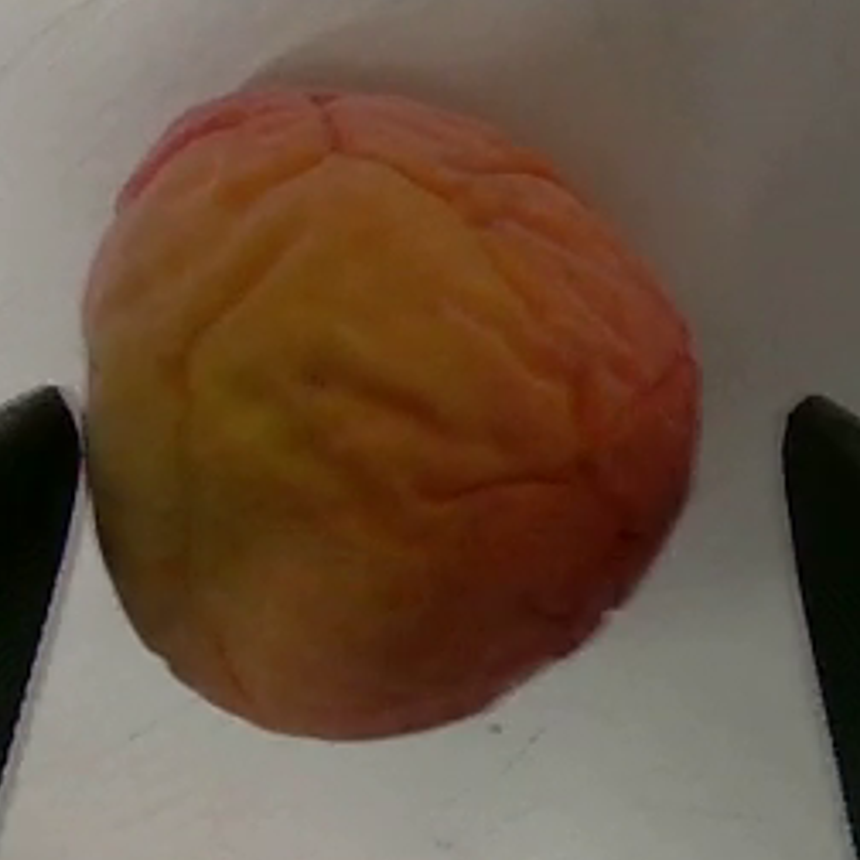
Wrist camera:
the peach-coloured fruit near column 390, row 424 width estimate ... 0.061 m.
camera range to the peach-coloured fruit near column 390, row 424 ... 0.118 m.
